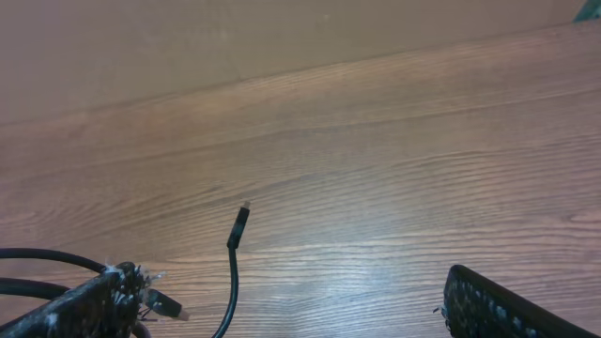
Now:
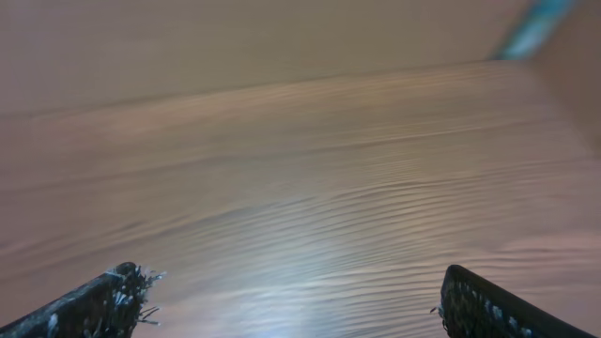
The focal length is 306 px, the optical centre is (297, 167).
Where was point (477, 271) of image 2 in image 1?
[547, 239]
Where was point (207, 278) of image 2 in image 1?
[276, 233]
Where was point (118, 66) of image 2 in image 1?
[201, 54]
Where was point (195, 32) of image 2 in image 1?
[265, 18]
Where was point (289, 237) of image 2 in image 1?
[350, 200]
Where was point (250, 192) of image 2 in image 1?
[313, 161]
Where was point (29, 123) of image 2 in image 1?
[133, 108]
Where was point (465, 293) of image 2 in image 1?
on the gripper
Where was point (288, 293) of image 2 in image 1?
[349, 249]
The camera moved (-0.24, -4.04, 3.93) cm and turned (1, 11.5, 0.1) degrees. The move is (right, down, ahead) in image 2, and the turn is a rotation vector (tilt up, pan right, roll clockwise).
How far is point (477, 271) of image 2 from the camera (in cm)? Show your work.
In image 1: (547, 239)
Lens distortion: small
With the camera's turn undone = (547, 239) rotated by (-1, -11.5, -0.1) degrees = (459, 235)
Shift in y = 235 - 271 = -36 px
Pixels from centre = 235 - 167 = 68 px
Depth = (focal length × move down - pixels from centre × move ahead) / shift = (306 × (-4.04) - 68 × 3.93) / (-36) = (-1236.24 - 267.24) / (-36) = -1503.48 / (-36) = 41.8 cm
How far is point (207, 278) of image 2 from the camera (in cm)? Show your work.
In image 1: (276, 233)
Lens distortion: small
With the camera's turn undone = (276, 233) rotated by (-1, -11.5, -0.1) degrees = (212, 241)
Shift in y = 241 - 278 = -37 px
Pixels from centre = 241 - 167 = 74 px
Depth = (focal length × move down - pixels from centre × move ahead) / shift = (306 × (-4.04) - 74 × 3.93) / (-37) = (-1236.24 - 290.82) / (-37) = -1527.06 / (-37) = 41.3 cm
